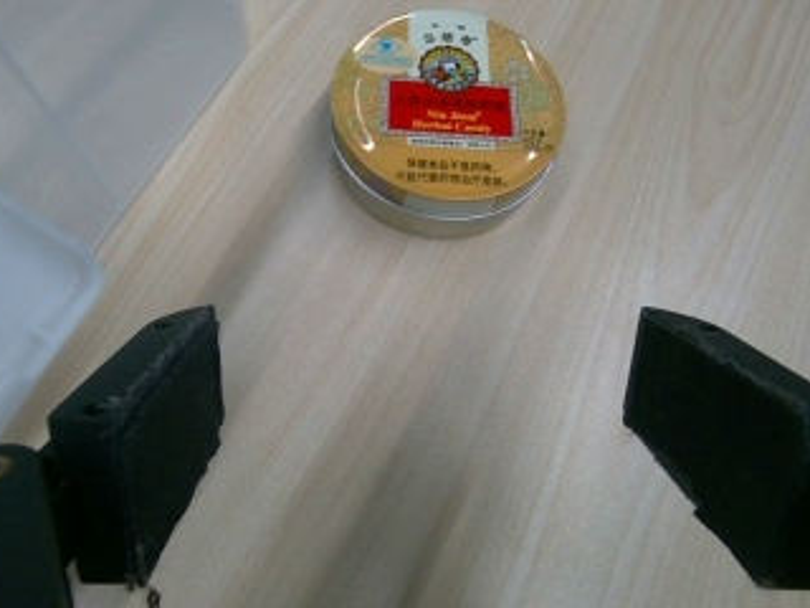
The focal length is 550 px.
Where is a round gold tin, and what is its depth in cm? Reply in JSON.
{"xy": [449, 120], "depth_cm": 15.9}
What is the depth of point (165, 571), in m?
0.14
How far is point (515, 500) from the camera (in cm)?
14.7
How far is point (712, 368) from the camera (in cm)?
7.7
